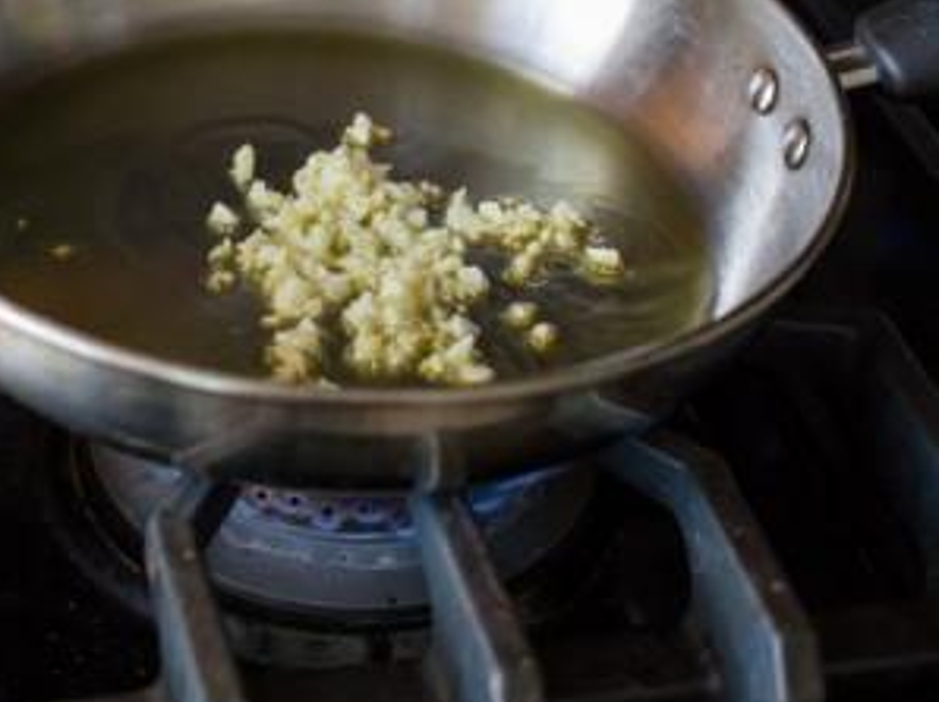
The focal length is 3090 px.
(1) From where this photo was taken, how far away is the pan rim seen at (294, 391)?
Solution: Roughly 69.9 cm
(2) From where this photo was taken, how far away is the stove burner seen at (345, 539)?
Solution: Roughly 78.9 cm
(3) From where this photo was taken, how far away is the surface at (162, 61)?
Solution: Roughly 95.0 cm
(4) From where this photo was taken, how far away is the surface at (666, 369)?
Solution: Roughly 72.0 cm
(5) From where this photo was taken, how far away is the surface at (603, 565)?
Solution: Roughly 80.5 cm
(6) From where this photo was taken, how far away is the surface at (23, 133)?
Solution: Roughly 91.3 cm
